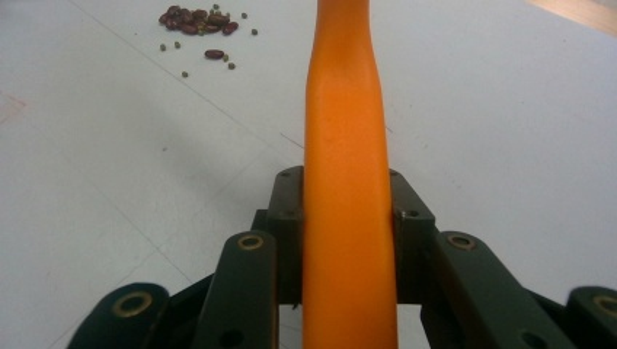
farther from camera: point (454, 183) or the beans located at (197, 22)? The beans located at (197, 22).
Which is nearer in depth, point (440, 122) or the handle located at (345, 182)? The handle located at (345, 182).
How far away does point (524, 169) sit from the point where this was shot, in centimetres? Approximately 21.5 cm.
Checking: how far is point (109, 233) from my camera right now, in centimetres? Approximately 17.7 cm.
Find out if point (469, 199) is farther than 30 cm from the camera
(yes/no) No.
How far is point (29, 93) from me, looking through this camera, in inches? Approximately 8.8 in.
